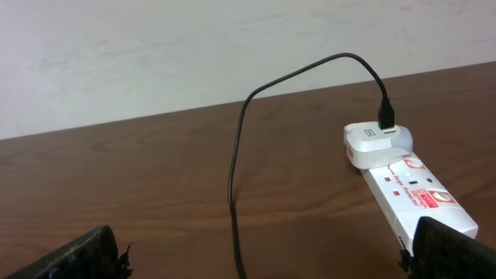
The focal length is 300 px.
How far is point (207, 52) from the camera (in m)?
0.574
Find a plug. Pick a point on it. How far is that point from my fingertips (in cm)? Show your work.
Where the fingertips would meet: at (256, 249), depth ≈ 9.5 cm
Plug: at (378, 147), depth ≈ 32.2 cm
Forward = object depth - fingertip depth = 32.2 - 9.5 = 22.7 cm
Right of the fingertips ≈ 13.3 cm
Down from the fingertips ≈ -2.9 cm
Straight-line distance = sqrt(forward^2 + right^2 + down^2) = sqrt(22.7^2 + 13.3^2 + (-2.9)^2) = 26.5 cm
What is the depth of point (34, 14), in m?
0.534
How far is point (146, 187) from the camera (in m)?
0.416
